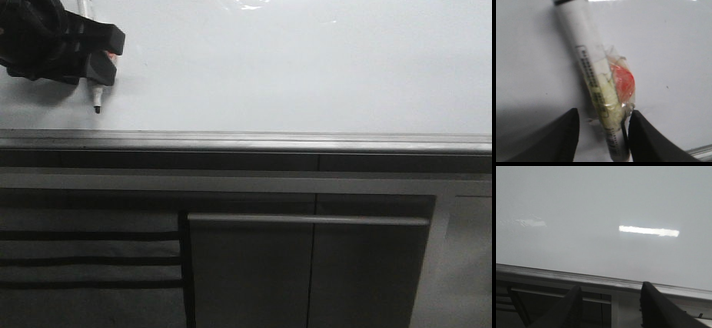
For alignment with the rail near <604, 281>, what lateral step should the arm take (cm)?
1.5 centimeters to the left

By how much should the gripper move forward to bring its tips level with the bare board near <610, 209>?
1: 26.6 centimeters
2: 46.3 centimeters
1

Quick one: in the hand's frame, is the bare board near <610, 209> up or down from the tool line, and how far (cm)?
2.0 centimeters up

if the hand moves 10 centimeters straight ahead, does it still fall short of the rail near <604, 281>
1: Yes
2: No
1

